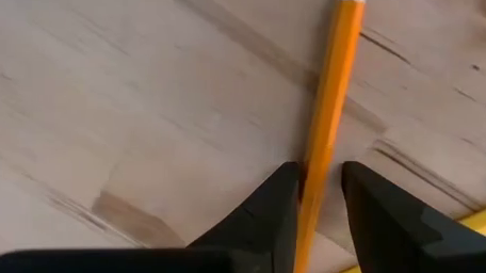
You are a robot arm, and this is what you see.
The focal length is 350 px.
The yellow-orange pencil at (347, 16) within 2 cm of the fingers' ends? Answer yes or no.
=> no
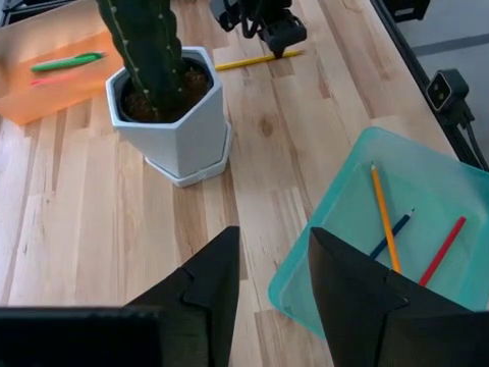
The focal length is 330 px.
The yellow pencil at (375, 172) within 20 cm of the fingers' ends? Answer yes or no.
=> no
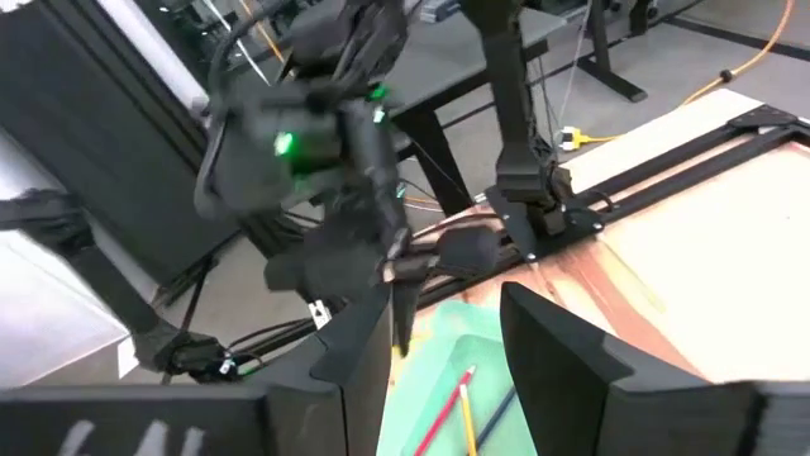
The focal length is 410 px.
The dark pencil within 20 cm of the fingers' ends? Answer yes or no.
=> no
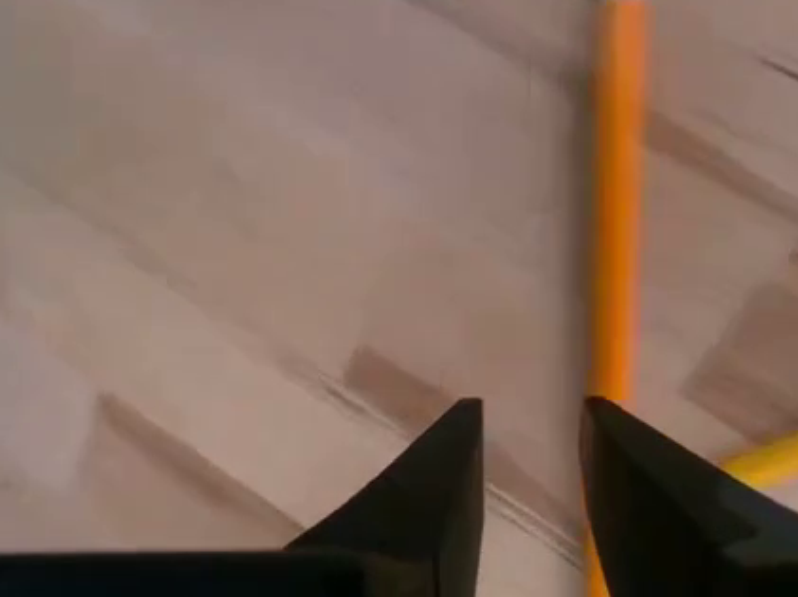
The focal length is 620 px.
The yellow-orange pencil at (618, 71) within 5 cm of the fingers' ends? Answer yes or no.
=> no
